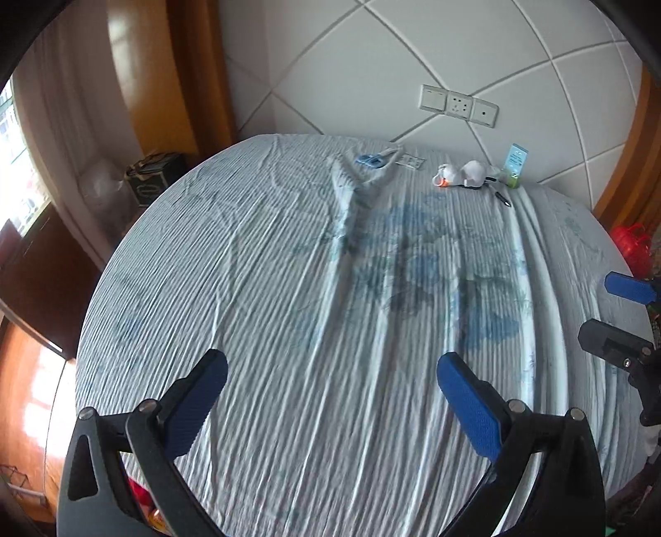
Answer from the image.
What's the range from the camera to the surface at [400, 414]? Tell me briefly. About 252 mm.
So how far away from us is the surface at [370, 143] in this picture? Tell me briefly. Around 635 mm.
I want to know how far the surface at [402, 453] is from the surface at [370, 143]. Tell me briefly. 705 mm or so.
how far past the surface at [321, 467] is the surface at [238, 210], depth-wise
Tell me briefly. Around 246 mm, I think.
